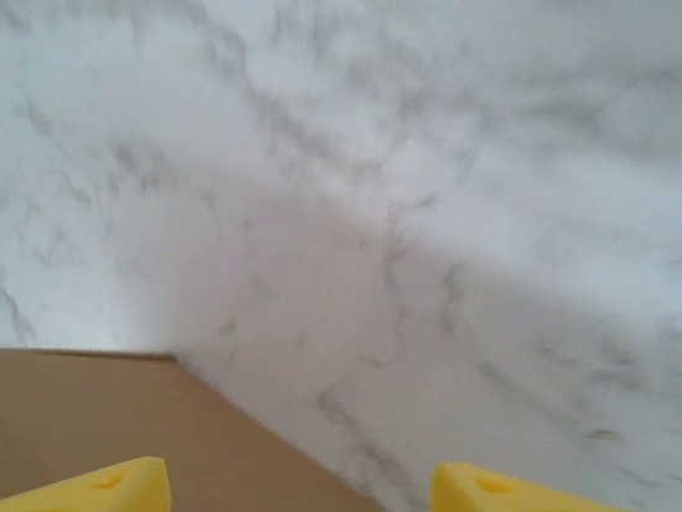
Based on this wrist cam shot, is the cardboard at (5, 423) left of where the TCP is now?
yep

